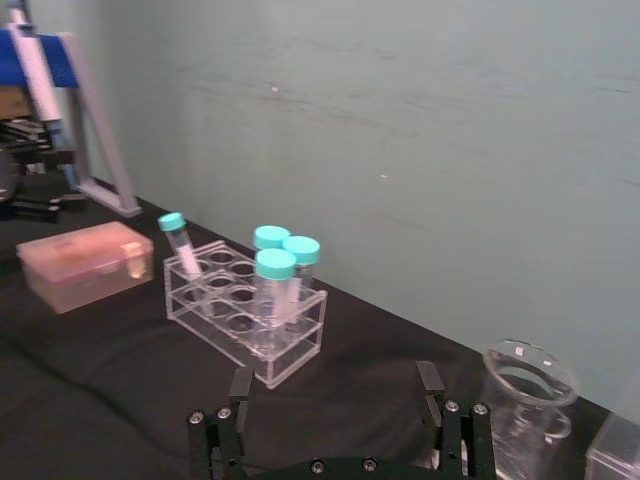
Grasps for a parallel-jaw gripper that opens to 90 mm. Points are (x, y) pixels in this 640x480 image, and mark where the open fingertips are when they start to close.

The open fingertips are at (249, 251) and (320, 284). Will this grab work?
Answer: Yes

